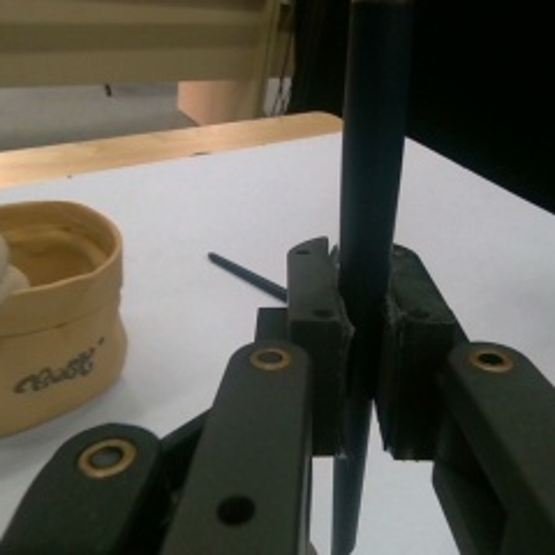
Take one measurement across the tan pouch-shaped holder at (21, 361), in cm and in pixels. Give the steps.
True span ≈ 9.8 cm
Edges: (16, 205), (27, 427)
Apparent span = √((27 - 16)² + (427 - 205)²) = 222 px
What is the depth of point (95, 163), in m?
0.466
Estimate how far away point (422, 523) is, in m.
0.223
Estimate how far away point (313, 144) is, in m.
0.545
